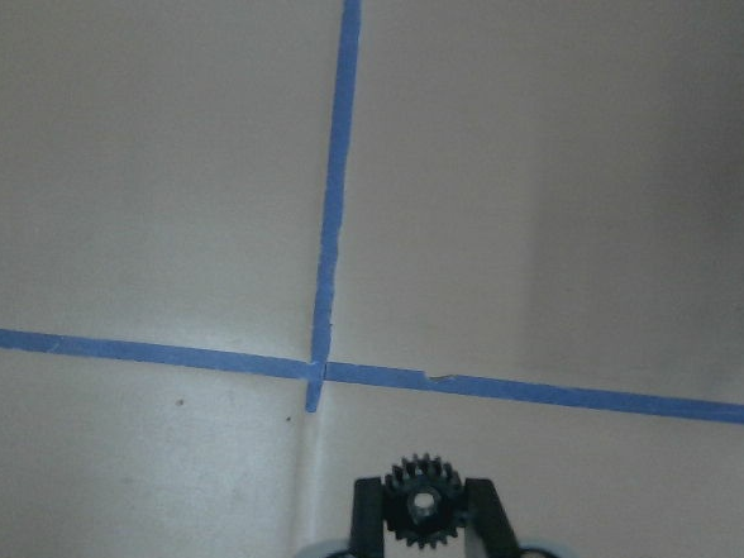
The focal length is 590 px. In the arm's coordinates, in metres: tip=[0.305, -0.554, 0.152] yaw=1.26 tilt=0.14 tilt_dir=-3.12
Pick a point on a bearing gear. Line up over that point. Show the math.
Bearing gear: at (423, 490)
Spot straight below the gripper: (417, 421)
Gap right in the image ~ 0.000 m
Gap up in the image ~ 0.012 m (measured in the arm's xy plane; from this camera angle, the point appears below the landing spot)
Image right, in the arm's axes = (cos(yaw), sin(yaw)) = (cos(1.26), sin(1.26)) = (0.306, 0.952)
Image up, in the arm's axes = (-sin(yaw), cos(yaw)) = (-0.952, 0.306)
Move = gap right * image right + gap up * image up = 0.000 * (0.306, 0.952) + 0.012 * (-0.952, 0.306) = (-0.011, 0.004) m
New position = tip + move = (0.305, -0.554) + (-0.011, 0.004) = (0.294, -0.550) m
Length of the move = sqrt((-0.011)**2 + 0.004**2) = 0.012 m
Lined up already (within 0.02 m)? 0.012 < 0.02, so yes
